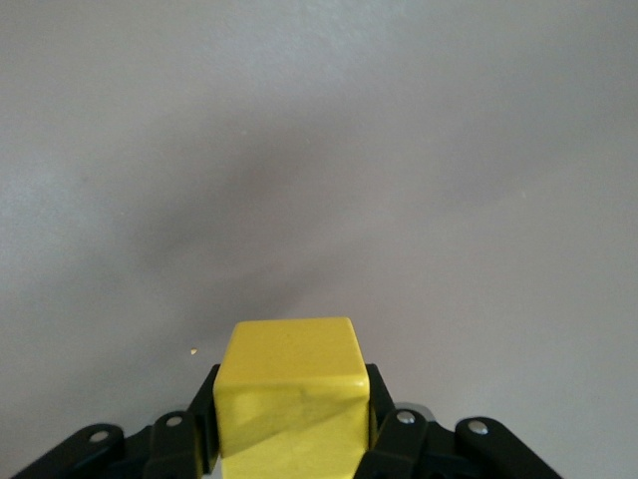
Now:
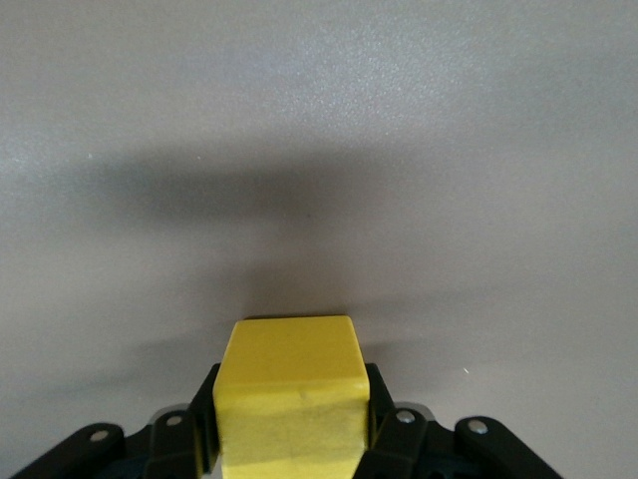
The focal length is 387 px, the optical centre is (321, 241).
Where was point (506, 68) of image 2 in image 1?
[512, 30]
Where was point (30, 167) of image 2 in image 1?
[289, 153]
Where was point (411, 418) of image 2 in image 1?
on the gripper
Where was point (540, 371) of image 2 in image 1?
[566, 182]
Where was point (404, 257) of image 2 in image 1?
[481, 142]
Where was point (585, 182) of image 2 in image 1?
[565, 74]
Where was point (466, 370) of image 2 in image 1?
[526, 193]
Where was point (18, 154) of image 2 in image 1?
[283, 149]
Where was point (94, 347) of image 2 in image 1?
[333, 239]
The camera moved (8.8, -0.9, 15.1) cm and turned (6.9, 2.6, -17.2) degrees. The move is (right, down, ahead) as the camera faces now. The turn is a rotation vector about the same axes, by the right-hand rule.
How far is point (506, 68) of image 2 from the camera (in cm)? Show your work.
In image 1: (512, 30)
Lens distortion: small
Corrected for the turn = (512, 30) rotated by (-6.9, -2.6, 17.2) degrees = (526, 148)
Disparity in y = 148 − 68 = 80 px
Pixels from centre = 148 − 241 = -93 px
Depth = (focal length × move down − pixels from centre × move ahead) / disparity = (387 × (-0.9) − (-93) × 15.1) / 80 = (-348.3 − (-1404.3)) / 80 = 1056 / 80 = 13.2 cm
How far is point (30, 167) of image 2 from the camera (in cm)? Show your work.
In image 1: (289, 153)
Lens distortion: small
Corrected for the turn = (289, 153) rotated by (-6.9, -2.6, 17.2) degrees = (293, 192)
Disparity in x = 293 − 30 = 263 px
Pixels from centre = 293 − 321 = -28 px
Depth = (focal length × move right − pixels from centre × move ahead) / disparity = (387 × 8.8 − (-28) × 15.1) / 263 = (3405.6 − (-422.8)) / 263 = 3828.4 / 263 = 14.6 cm
